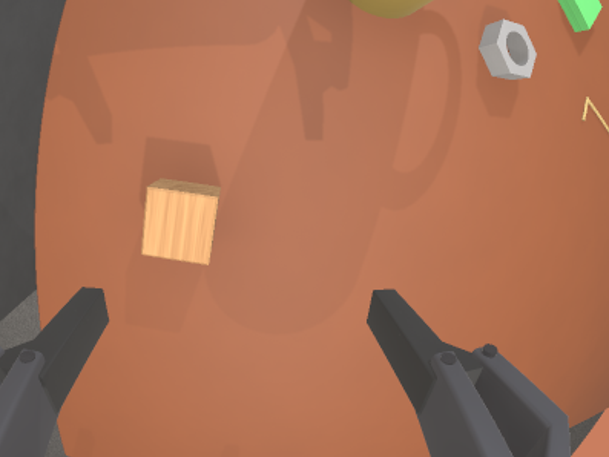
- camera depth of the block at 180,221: 0.152 m
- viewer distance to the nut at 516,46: 0.192 m
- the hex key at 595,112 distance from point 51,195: 0.465 m
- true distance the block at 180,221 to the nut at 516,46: 0.259 m
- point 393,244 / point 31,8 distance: 0.549 m
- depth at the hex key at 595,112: 0.234 m
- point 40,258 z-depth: 0.172 m
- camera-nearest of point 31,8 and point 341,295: Point 341,295
